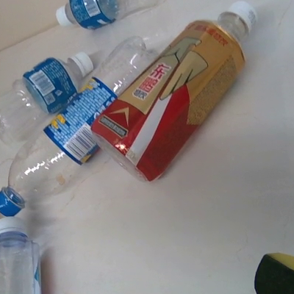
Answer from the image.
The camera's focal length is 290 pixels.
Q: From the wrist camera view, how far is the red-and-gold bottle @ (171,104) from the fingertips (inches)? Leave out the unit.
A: 6.5
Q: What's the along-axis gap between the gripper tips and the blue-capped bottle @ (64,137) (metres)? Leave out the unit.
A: 0.195
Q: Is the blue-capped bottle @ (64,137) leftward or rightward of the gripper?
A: left
